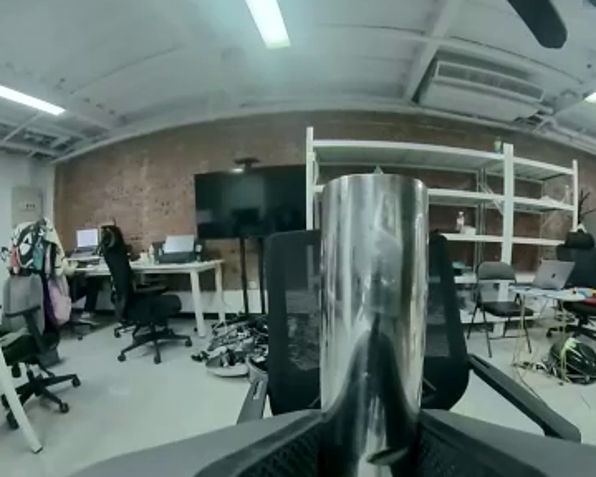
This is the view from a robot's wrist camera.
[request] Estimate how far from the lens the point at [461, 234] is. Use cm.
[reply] 223.0
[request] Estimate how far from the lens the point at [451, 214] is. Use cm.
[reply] 276.7
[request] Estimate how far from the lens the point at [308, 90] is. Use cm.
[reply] 330.1
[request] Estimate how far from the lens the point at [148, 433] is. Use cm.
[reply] 115.4
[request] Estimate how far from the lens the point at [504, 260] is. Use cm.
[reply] 204.7
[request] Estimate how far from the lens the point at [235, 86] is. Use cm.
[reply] 308.1
